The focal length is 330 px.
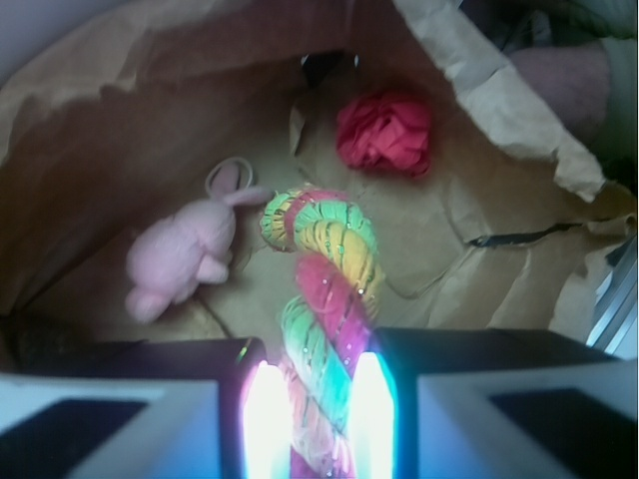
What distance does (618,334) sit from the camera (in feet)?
0.738

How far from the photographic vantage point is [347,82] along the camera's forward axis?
0.715 ft

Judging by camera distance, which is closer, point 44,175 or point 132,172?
point 44,175

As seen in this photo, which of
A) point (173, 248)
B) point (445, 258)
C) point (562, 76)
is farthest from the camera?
point (562, 76)

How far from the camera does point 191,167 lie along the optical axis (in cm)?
21.8

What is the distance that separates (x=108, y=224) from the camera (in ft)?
0.671

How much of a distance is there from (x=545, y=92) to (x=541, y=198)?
0.427 m

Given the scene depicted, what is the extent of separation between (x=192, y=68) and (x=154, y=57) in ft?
0.096

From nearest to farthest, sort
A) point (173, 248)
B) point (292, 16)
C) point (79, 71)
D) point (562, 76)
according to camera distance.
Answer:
point (79, 71) → point (292, 16) → point (173, 248) → point (562, 76)

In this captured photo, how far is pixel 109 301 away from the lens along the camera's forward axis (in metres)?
0.206

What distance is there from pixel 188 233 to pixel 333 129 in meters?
0.122

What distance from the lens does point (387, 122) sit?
19.2cm

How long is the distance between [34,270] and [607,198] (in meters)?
0.284

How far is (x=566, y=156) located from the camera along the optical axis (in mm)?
116

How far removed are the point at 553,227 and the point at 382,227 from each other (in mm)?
100

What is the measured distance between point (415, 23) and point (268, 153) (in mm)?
127

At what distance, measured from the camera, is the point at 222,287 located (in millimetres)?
216

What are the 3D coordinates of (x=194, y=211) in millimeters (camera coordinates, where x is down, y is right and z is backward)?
(-19, -60, -182)

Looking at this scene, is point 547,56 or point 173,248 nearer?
point 173,248

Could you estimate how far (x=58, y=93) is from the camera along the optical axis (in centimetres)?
10.6

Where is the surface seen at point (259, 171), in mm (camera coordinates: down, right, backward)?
(-51, -31, -228)

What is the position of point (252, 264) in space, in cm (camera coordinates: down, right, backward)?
(1.4, -3.4, -22.0)

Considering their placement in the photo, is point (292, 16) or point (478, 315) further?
point (478, 315)
